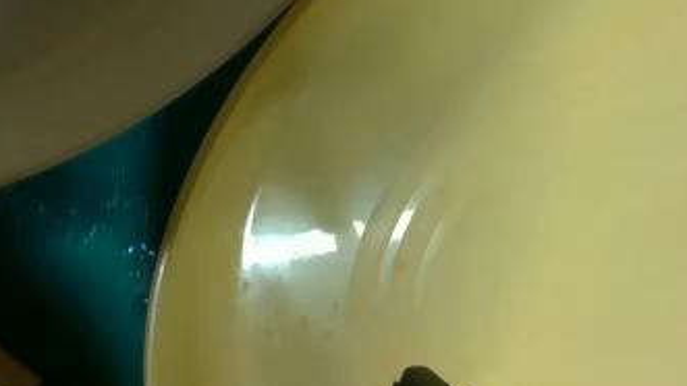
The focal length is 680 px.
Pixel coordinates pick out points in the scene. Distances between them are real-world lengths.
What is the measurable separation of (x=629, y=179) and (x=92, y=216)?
9.3cm

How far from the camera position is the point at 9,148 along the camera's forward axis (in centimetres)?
8.7

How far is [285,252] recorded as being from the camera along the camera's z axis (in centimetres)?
11.5

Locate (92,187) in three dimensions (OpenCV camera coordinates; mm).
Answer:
(-40, -1, 103)

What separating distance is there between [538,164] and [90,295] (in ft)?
0.262

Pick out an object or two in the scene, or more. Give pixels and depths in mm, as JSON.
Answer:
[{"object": "yellow-green plate", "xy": [578, 158], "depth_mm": 122}]

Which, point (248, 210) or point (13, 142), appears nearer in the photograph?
point (13, 142)

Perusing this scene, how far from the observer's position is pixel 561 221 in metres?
0.127

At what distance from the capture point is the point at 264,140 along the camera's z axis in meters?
0.104

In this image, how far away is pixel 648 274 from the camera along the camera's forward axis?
0.137 meters

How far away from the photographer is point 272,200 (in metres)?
0.110

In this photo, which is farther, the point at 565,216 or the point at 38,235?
the point at 565,216

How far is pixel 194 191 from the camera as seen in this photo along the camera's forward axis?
10.4 cm

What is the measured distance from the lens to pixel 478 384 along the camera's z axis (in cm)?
14.1

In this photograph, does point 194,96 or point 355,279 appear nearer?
point 194,96

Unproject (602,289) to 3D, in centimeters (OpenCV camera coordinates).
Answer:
(4.8, 1.8, 13.7)

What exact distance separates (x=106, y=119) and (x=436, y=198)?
0.058 metres

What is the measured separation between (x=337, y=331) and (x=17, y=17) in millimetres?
77
